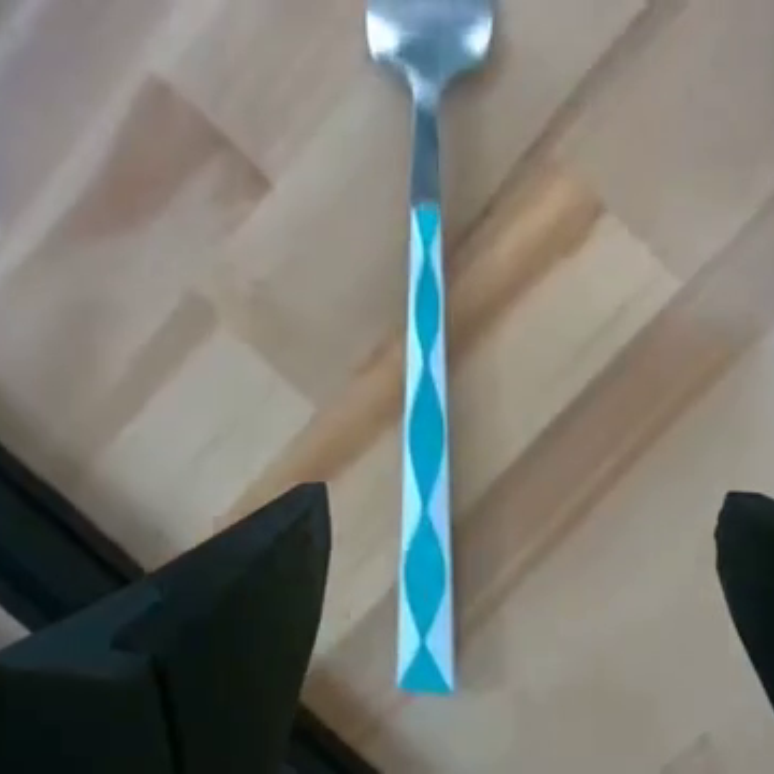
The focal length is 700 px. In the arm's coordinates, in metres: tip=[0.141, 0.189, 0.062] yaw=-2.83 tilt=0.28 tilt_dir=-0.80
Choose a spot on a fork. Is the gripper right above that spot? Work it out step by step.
Fork: at (426, 347)
Going straight down, the gripper lands at: (534, 446)
Gap right in the image ≈ -0.024 m
Gap up in the image ≈ 0.024 m
Image right, in the arm's axes = (cos(yaw), sin(yaw)) = (cos(-2.83), sin(-2.83)) = (-0.952, -0.307)
Image up, in the arm's axes = (-sin(yaw), cos(yaw)) = (0.307, -0.952)
Move = gap right × image right + gap up × image up = -0.024 × (-0.952, -0.307) + 0.024 × (0.307, -0.952) = (0.030, -0.015) m
Target = tip + move = (0.141, 0.189) + (0.030, -0.015) = (0.171, 0.174) m
Length of the move = √(0.030² + (-0.015)²) = 0.034 m
Lined up (within 0.02 m)? 0.034 ≥ 0.02, so no
